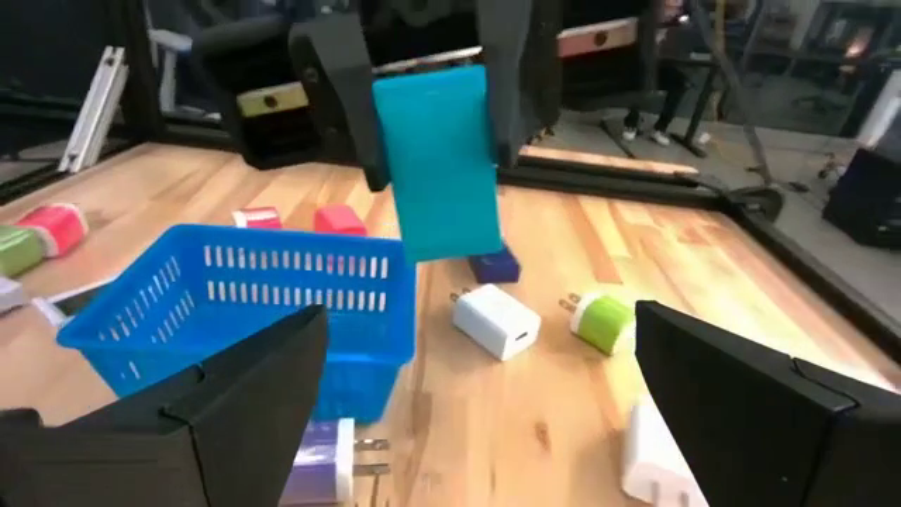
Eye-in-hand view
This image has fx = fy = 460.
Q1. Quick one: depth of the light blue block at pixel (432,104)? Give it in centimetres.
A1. 14 cm

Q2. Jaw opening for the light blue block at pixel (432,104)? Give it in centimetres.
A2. 3 cm

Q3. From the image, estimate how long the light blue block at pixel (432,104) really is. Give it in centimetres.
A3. 6 cm

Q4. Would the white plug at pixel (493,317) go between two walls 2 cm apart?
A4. no

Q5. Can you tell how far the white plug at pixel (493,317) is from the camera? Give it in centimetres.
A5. 29 cm

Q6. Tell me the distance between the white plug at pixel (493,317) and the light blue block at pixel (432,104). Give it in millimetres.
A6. 182 mm

